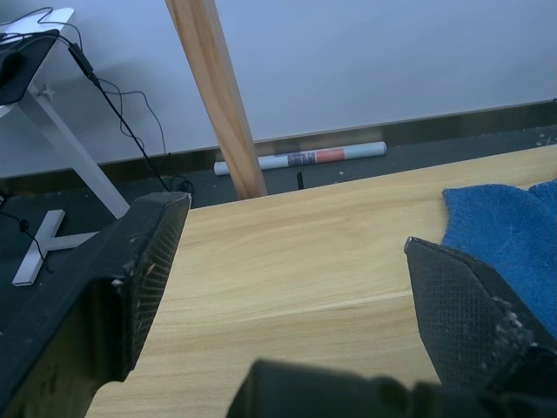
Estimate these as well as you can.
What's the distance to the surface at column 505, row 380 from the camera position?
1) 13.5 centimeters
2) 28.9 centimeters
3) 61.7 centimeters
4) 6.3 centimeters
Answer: 4) 6.3 centimeters
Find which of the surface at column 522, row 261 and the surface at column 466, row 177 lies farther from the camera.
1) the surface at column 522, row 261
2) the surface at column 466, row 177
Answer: 2) the surface at column 466, row 177
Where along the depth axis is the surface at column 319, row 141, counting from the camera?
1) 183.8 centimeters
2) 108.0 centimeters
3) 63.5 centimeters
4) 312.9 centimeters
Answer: 2) 108.0 centimeters
